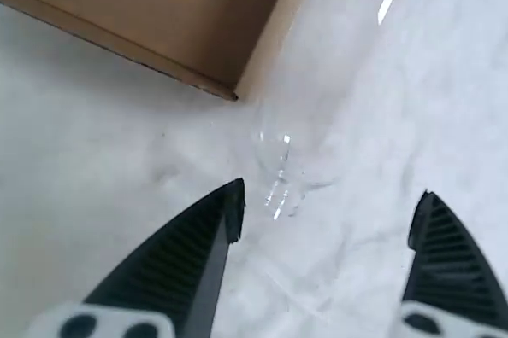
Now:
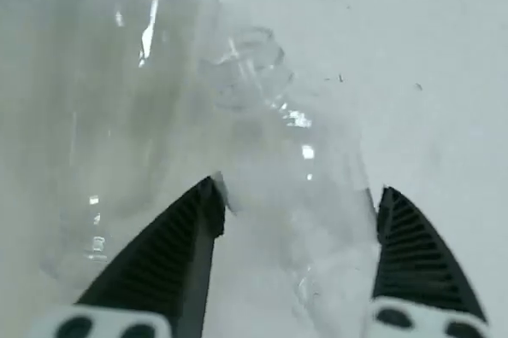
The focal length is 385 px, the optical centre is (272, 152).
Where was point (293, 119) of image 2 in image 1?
out of view
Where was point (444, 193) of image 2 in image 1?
out of view
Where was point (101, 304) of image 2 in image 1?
on the gripper
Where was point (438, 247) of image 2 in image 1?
on the gripper
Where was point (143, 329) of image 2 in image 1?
on the gripper
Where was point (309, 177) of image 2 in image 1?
out of view
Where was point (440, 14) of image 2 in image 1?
out of view
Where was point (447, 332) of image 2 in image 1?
on the gripper
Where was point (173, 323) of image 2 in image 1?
on the gripper
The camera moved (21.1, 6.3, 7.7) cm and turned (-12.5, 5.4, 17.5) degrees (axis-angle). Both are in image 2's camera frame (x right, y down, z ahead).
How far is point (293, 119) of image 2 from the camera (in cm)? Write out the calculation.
Match in image 1: out of view, so can't triangulate
Depth by eye ~ 14.0 cm
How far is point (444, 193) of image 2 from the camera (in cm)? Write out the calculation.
Match in image 1: out of view, so can't triangulate
Depth by eye ~ 16.1 cm
